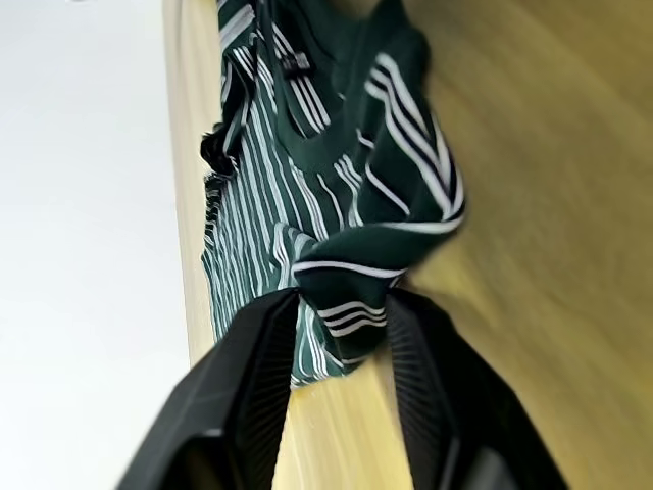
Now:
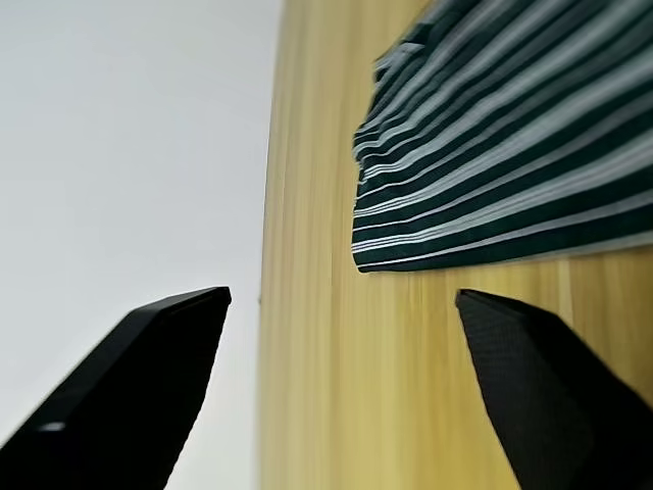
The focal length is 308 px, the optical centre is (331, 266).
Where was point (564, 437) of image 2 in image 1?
on the gripper
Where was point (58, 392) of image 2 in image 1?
on the gripper
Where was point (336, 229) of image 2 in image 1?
hidden
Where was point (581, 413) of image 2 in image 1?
on the gripper
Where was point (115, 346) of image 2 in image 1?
on the gripper
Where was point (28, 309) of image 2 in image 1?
out of view
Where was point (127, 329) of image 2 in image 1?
on the gripper
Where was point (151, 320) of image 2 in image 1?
on the gripper
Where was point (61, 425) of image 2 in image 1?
on the gripper
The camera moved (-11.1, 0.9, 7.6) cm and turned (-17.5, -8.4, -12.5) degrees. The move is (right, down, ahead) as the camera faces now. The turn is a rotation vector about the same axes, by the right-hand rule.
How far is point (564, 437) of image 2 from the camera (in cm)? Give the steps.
Match in image 1: it moves with the camera, so can't triangulate
Estimated depth ≈ 5.2 cm
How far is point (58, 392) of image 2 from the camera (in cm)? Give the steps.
Match in image 1: it moves with the camera, so can't triangulate
Estimated depth ≈ 4.9 cm
